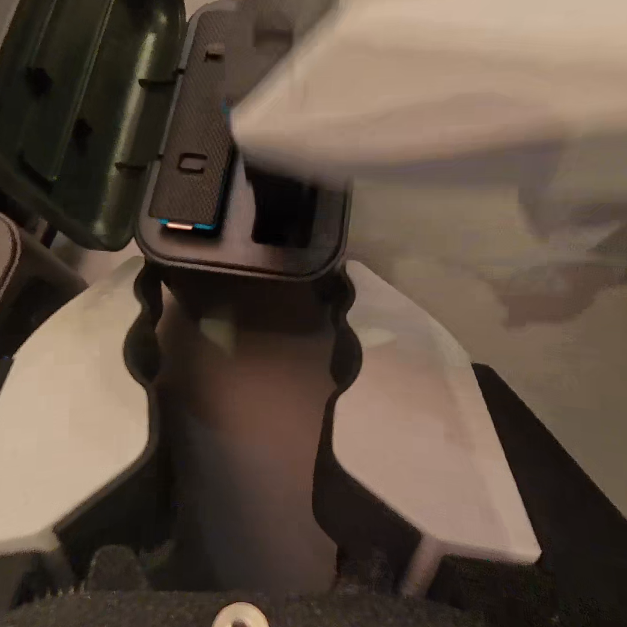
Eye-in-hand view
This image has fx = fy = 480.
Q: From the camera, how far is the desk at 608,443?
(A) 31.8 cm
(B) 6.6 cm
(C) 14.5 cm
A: C
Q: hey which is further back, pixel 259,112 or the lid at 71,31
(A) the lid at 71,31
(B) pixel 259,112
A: A
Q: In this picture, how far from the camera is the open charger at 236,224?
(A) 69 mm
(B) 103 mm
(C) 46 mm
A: B
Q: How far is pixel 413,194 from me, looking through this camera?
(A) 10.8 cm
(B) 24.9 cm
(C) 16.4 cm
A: C
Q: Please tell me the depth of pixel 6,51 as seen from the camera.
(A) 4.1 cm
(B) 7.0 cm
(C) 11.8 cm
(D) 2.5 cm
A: B
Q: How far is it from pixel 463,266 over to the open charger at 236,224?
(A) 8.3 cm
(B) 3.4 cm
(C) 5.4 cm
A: A
